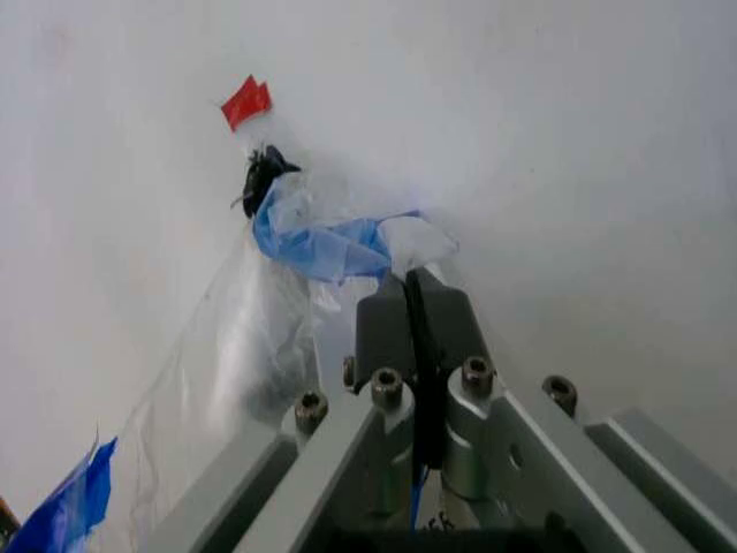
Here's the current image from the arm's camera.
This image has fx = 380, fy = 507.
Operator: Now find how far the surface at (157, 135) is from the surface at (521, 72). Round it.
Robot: 41cm
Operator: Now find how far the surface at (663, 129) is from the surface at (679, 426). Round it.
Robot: 24cm
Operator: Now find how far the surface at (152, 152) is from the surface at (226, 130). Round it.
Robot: 11cm
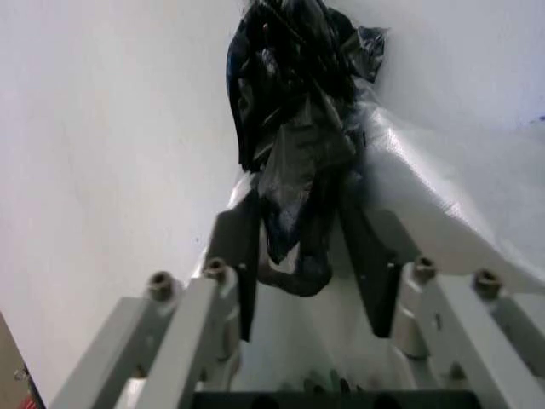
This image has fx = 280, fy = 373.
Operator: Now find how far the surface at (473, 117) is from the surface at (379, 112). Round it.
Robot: 4cm
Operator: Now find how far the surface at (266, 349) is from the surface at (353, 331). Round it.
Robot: 5cm
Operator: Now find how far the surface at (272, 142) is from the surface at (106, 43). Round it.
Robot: 19cm
